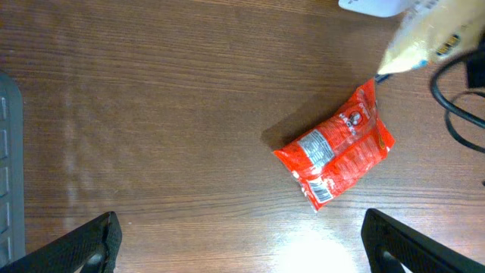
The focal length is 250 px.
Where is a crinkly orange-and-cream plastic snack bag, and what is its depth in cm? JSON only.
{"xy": [329, 158], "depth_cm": 31.2}
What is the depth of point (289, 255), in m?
0.362
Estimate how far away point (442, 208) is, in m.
0.404
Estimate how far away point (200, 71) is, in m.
0.308
